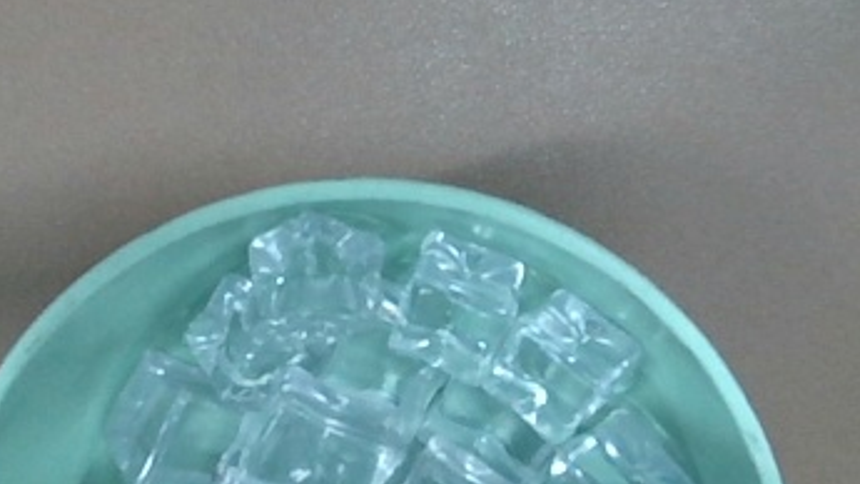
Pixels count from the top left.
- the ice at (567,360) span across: 2.0 centimetres
